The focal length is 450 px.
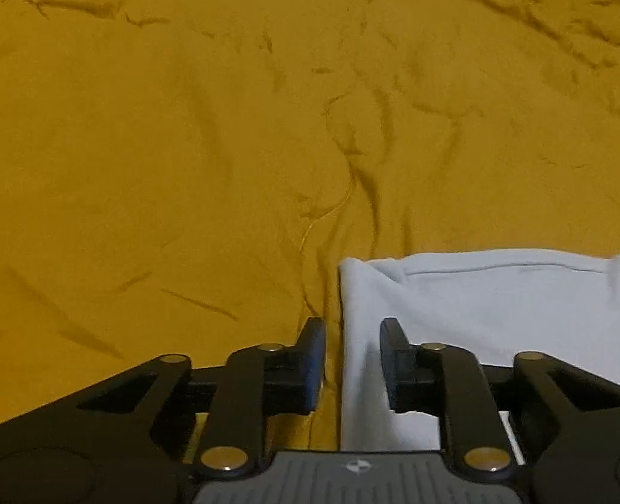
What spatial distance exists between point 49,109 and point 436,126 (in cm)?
26.0

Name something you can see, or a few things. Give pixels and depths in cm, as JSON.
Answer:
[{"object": "small white garment", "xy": [535, 319], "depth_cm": 20.4}, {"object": "mustard-yellow bedspread", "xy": [234, 120], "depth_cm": 25.3}]

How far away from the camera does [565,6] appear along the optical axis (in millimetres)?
789

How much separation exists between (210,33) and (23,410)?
0.298 m

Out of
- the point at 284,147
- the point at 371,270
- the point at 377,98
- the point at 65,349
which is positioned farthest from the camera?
the point at 377,98

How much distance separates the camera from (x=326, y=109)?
0.939 feet

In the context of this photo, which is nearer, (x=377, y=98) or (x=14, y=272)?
(x=14, y=272)

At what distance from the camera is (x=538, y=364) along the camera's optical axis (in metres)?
0.089

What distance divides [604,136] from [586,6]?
2.335ft

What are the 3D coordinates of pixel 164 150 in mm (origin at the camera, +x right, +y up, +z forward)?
(-78, 52, 224)

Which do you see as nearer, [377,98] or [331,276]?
[331,276]

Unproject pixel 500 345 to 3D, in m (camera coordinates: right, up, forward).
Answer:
(0.082, -0.042, 0.180)

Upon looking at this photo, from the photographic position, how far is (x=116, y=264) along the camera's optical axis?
0.175 m

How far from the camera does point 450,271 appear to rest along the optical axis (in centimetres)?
20.8

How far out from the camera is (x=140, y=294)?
17.0 centimetres

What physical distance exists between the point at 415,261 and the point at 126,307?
12.8 cm

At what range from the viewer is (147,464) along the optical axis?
2.37 inches

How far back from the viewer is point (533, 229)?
0.835 feet
